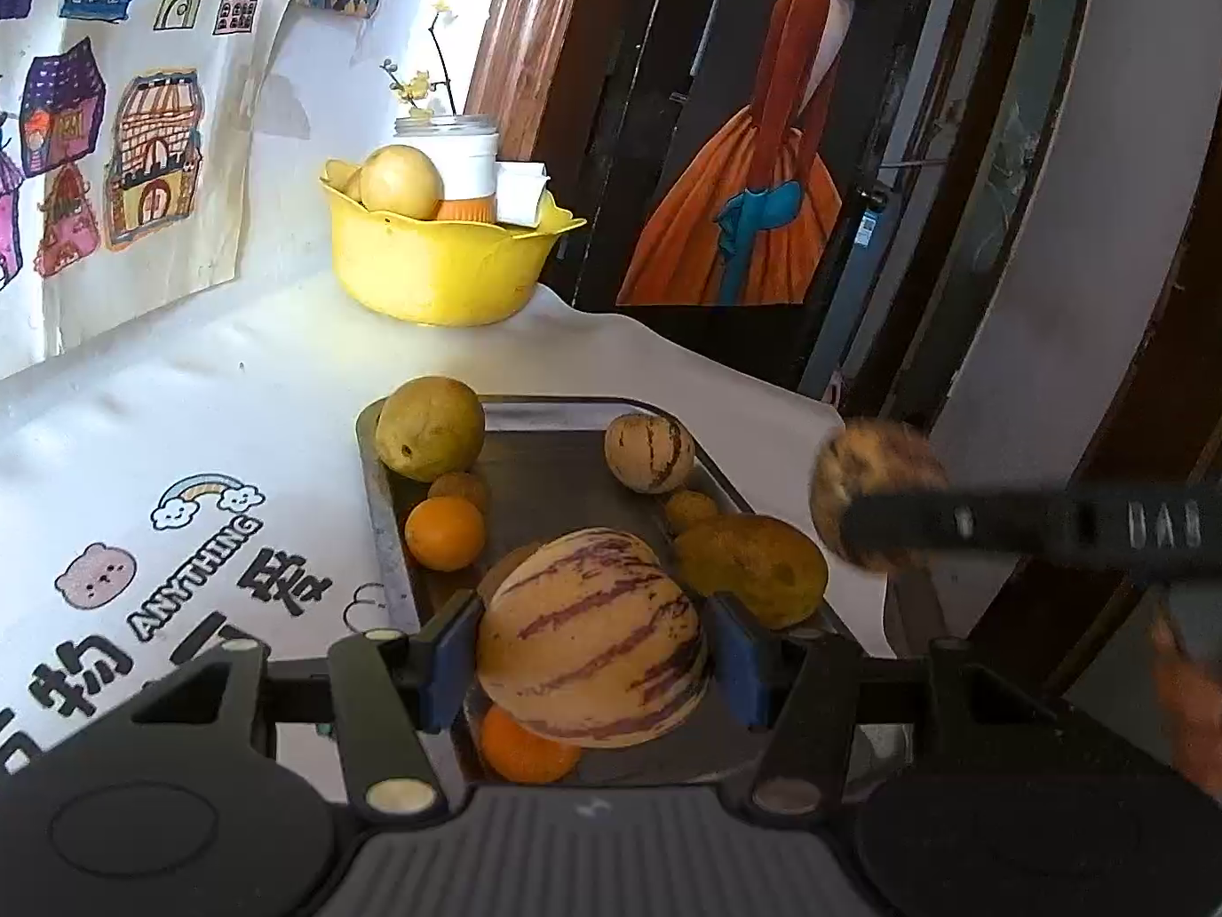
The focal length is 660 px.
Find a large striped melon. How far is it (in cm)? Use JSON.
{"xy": [590, 641], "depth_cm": 12.1}
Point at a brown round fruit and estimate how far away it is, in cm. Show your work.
Pixel: (649, 452)
Edge pixels: (604, 450), (695, 459)
Apparent size = sqrt((695 - 604)**2 + (459 - 450)**2) = 91 px
Actual size ~ 5.1 cm
Depth = focal length * actual size / apparent size = 660 * 5.1 / 91 = 37.0 cm
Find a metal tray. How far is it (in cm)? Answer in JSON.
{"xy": [545, 473], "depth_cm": 37.3}
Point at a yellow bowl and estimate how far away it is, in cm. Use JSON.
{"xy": [417, 272], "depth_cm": 44.4}
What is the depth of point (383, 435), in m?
0.311
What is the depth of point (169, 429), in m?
0.307
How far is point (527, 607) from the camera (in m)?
0.127
